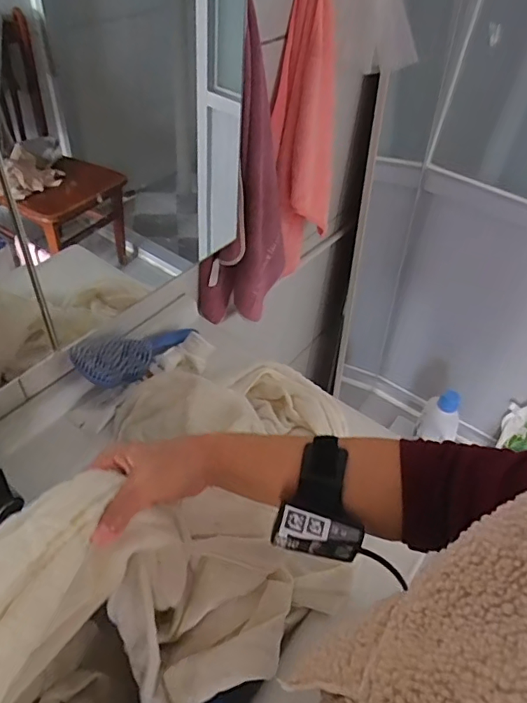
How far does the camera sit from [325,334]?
4.868 ft

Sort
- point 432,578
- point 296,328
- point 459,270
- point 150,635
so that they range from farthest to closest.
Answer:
point 459,270 > point 296,328 > point 150,635 > point 432,578

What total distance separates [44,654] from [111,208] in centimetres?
234.6

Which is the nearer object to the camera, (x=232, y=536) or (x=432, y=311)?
(x=232, y=536)

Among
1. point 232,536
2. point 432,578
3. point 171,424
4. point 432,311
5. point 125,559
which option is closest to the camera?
point 432,578

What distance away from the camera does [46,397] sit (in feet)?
2.237

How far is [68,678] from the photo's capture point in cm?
53.9

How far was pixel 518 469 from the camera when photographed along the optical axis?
370mm

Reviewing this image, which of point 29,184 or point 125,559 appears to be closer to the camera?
point 125,559

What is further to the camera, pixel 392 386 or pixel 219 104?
pixel 392 386

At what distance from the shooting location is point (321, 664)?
313 millimetres

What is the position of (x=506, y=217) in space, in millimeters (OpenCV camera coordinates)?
(629, -345, 1346)

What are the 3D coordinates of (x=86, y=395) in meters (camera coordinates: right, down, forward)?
(-0.243, 0.061, 0.701)

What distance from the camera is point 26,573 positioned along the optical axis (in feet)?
1.103

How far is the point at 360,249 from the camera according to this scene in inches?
67.06

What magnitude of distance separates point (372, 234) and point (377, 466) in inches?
53.04

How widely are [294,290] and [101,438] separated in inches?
30.17

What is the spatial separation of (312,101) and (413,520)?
686mm

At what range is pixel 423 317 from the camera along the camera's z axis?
1.833 m

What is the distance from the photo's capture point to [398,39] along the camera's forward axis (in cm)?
85.3

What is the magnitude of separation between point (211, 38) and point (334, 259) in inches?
33.00

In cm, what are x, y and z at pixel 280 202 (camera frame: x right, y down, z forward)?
(2.8, -25.3, 88.4)

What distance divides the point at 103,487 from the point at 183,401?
0.249m
